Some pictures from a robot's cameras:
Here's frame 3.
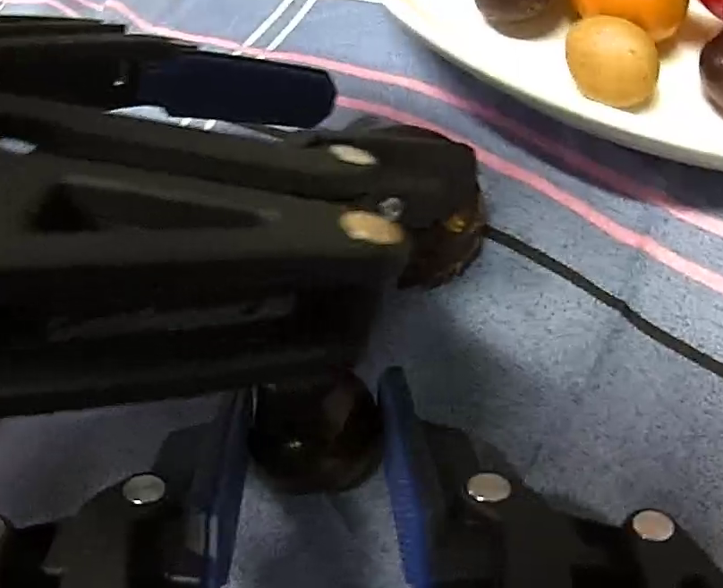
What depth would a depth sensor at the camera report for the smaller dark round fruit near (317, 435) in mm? Approximately 114 millimetres
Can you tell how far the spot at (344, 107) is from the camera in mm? Approximately 177 millimetres
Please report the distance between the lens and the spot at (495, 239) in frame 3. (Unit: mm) Approximately 143 millimetres
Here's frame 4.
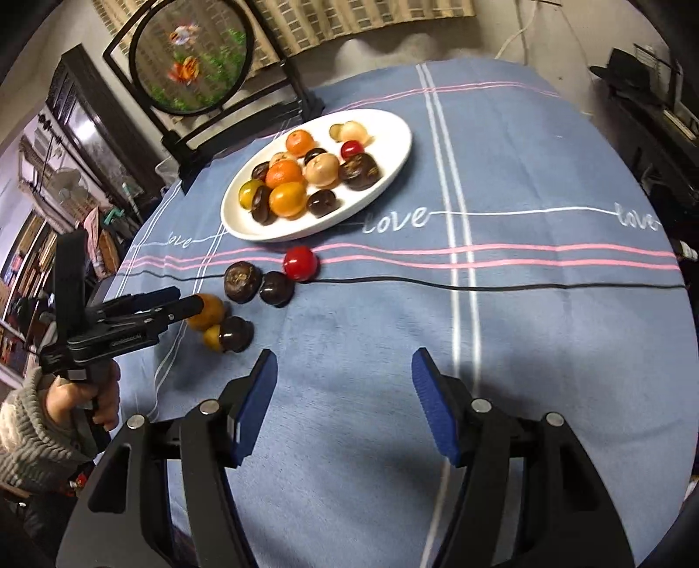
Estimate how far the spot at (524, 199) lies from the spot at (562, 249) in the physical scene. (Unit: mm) Approximately 59 millimetres
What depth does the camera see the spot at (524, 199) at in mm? Approximately 188 millimetres
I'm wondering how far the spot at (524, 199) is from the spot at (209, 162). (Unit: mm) Approximately 662 millimetres
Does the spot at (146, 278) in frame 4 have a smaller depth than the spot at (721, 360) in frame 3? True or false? False
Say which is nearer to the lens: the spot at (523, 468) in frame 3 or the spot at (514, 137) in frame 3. The spot at (523, 468) in frame 3
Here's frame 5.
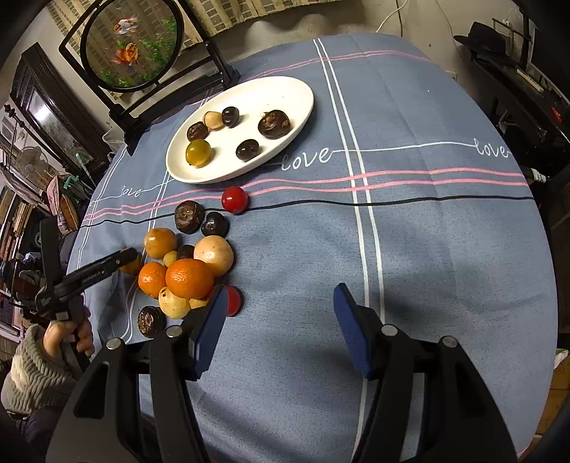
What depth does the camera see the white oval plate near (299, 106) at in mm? Approximately 290 millimetres
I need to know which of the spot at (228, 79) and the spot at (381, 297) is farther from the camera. The spot at (228, 79)
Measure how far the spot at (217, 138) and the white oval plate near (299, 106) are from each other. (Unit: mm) Approximately 147 millimetres
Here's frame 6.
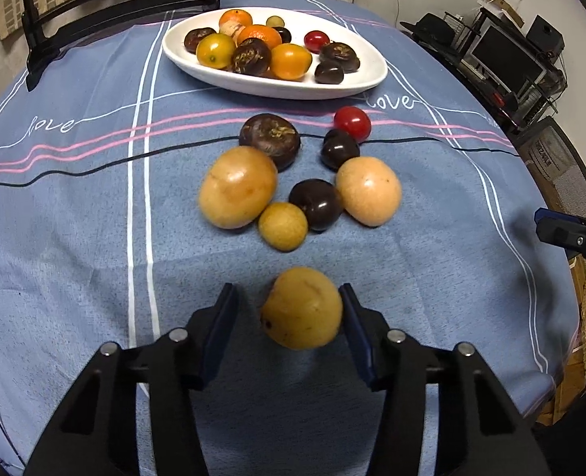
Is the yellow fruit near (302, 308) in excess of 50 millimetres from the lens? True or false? True
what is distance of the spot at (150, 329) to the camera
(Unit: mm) Approximately 106 millimetres
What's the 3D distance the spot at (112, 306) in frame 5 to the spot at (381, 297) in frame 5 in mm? Approximately 380 millimetres
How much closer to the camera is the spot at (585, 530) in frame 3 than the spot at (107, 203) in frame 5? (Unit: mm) 323 millimetres
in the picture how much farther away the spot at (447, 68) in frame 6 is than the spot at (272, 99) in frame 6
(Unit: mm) Approximately 540 millimetres
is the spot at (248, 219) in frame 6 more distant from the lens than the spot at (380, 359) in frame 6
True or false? True
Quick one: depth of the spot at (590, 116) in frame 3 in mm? Approximately 112 millimetres
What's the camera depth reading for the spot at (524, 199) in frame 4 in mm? Approximately 188 millimetres
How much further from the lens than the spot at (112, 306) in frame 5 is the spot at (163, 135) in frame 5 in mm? Approximately 173 millimetres
